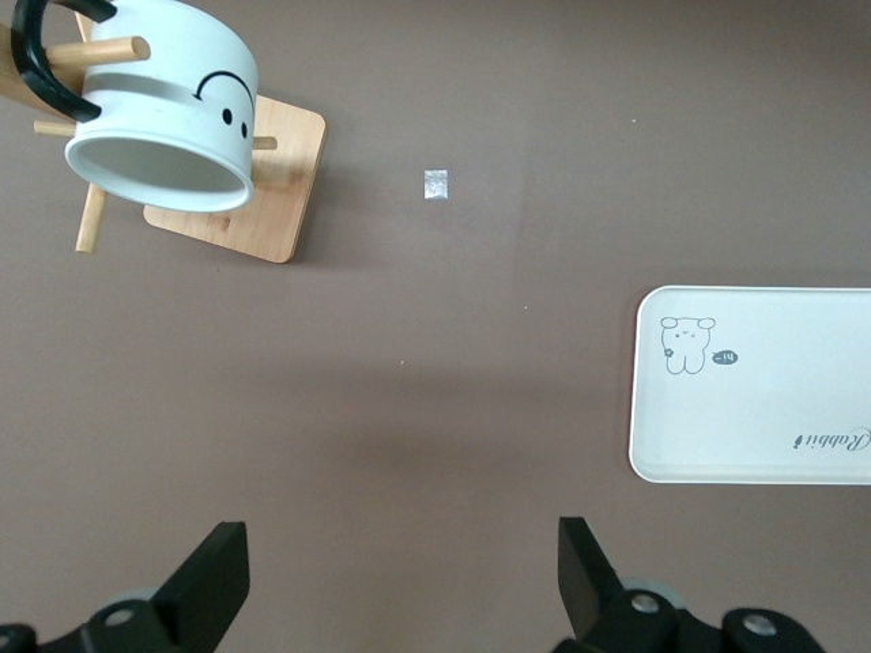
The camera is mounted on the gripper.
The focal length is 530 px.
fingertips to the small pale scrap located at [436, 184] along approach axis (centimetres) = 41
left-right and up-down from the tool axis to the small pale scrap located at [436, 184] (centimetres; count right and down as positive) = 1, -18
